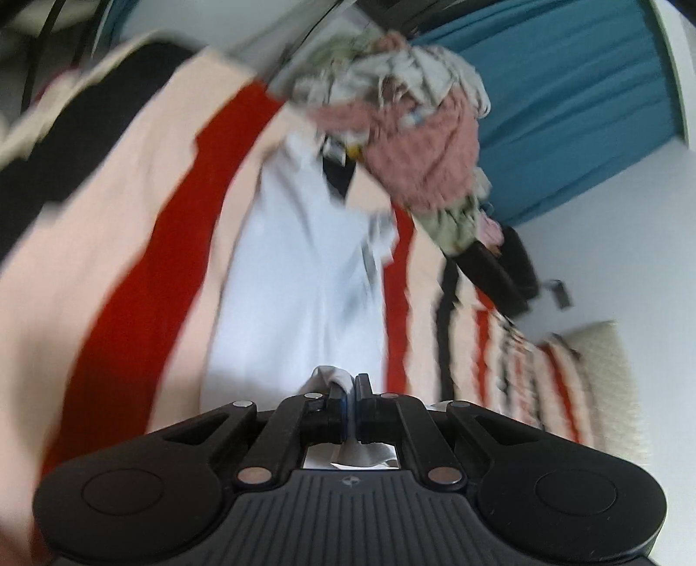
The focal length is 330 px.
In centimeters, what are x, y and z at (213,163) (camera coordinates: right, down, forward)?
(-18.1, -18.8, 37.1)

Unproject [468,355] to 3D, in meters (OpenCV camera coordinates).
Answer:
(0.289, 0.123, 0.768)

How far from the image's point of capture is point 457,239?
4.729 ft

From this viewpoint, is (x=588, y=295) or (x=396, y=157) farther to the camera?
(x=588, y=295)

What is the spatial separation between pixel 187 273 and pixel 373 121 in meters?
1.048

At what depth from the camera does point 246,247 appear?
1.199ft

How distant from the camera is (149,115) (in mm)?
298

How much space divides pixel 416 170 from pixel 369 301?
31.30 inches

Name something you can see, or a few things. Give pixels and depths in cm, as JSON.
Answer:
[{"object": "cream pillow", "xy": [609, 370], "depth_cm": 119.5}, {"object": "blue curtain", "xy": [566, 100], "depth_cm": 125.5}, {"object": "white garment", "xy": [296, 279], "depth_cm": 40.6}]

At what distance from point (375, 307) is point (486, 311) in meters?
0.536

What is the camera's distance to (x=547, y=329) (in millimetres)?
1643

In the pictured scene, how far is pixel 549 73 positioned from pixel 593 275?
1174 millimetres

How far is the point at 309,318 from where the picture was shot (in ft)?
1.308

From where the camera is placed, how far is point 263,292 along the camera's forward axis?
1.178 feet

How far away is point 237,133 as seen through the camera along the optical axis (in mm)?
424

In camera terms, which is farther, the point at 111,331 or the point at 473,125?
the point at 473,125

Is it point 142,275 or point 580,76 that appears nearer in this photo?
point 142,275

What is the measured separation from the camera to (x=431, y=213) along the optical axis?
4.393 feet
